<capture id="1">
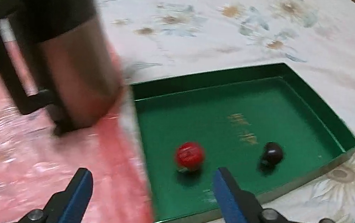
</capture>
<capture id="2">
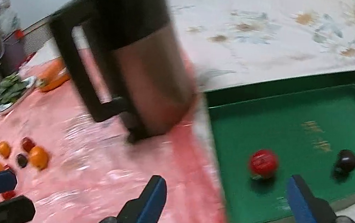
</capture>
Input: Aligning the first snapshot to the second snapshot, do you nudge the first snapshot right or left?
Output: right
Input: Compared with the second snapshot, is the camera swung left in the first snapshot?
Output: no
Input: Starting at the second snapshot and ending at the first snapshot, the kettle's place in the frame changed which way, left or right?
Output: left
